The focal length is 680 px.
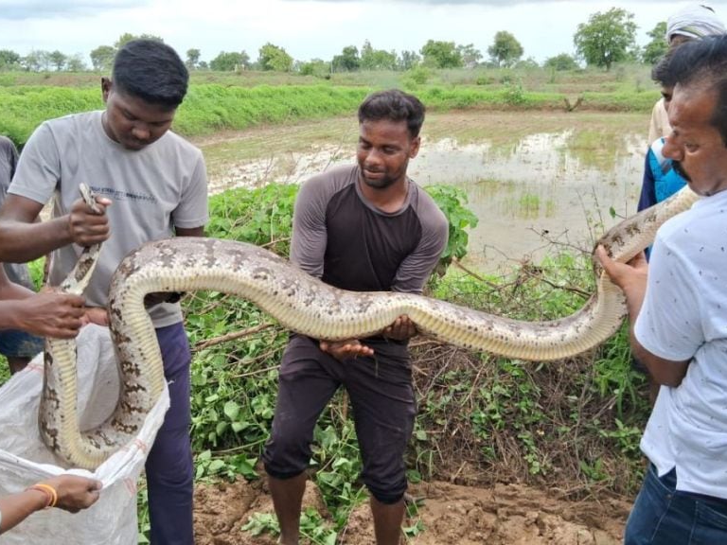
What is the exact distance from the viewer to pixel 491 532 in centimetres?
404

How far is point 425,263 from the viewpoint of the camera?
3.55 m

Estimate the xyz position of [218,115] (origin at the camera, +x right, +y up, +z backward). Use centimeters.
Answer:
(-510, 551, -2414)

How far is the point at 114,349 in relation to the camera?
3012mm

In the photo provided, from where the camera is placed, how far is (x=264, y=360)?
207 inches

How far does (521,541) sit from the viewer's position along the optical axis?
3978 millimetres

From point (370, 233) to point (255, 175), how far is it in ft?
37.0

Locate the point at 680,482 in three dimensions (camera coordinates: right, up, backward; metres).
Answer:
(0.99, -0.65, -2.13)

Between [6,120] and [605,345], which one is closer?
[605,345]

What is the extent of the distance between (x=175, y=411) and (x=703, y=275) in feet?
7.90

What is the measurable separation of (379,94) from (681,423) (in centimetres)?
209

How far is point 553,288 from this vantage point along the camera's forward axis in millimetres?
5573

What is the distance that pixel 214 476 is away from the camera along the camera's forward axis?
14.5 ft

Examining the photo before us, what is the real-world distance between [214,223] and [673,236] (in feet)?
19.0

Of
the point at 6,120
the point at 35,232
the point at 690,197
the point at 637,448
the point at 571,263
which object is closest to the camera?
the point at 35,232

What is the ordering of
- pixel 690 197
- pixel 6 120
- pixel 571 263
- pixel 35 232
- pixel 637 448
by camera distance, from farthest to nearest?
pixel 6 120 → pixel 571 263 → pixel 637 448 → pixel 690 197 → pixel 35 232

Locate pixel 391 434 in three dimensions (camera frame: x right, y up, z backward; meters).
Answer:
(0.14, -0.83, -3.49)

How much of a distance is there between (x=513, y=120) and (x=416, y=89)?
1142 cm

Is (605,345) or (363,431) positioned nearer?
(363,431)

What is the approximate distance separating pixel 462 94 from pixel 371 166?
32.8 meters

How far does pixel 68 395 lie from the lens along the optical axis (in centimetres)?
285

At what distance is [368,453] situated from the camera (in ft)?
11.6
